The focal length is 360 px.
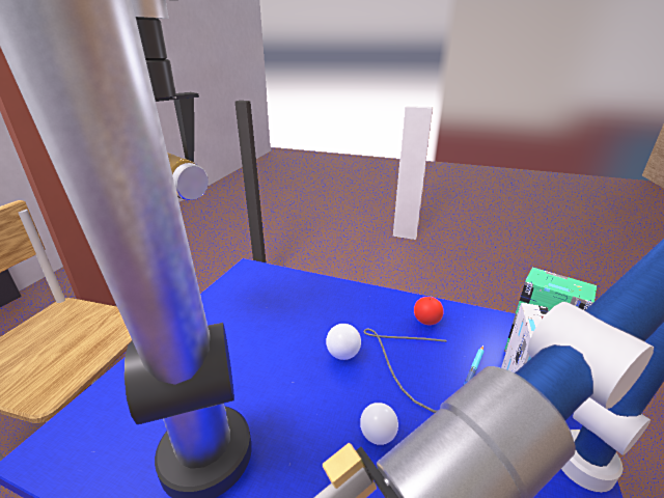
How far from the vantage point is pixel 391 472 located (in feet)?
0.728

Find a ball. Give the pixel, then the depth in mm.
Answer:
[343,341], 657 mm

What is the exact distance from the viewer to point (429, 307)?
754mm

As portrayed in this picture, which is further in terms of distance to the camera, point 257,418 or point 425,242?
point 425,242

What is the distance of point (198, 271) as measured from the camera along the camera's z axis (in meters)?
2.396

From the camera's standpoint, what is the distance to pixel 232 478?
48.0 centimetres

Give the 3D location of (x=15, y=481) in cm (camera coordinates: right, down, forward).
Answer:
(-43.4, 31.9, 49.2)

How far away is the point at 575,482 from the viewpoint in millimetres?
494

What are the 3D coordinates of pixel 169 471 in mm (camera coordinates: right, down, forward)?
(-213, 292, 471)

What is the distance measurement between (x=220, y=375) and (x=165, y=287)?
143 millimetres

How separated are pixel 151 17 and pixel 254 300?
580mm

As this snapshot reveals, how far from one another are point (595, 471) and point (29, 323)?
1.570m

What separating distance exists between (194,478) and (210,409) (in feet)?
0.337

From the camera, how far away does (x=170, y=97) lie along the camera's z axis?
0.539 meters

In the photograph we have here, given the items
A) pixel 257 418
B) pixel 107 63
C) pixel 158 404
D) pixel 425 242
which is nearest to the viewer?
pixel 107 63

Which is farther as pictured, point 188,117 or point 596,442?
point 188,117

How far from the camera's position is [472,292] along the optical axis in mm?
2195

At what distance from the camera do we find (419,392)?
2.052 ft
